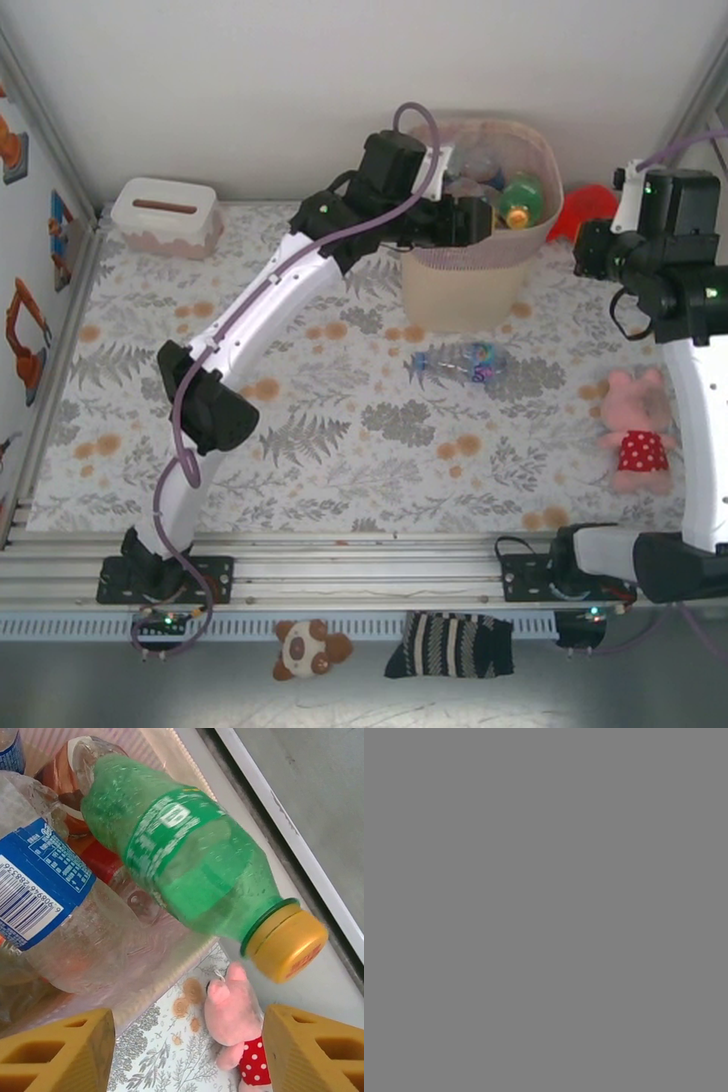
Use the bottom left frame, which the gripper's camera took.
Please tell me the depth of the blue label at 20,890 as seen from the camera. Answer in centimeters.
12.9 centimeters.
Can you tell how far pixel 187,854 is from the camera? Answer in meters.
Close to 0.125 meters.
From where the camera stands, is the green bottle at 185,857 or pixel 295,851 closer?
The green bottle at 185,857 is in front.
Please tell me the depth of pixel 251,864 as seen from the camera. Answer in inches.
I'd say 4.8 inches.
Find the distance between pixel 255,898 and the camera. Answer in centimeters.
Pixel 255,898 sits about 11.8 centimeters away.
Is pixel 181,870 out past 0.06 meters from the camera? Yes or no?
Yes.
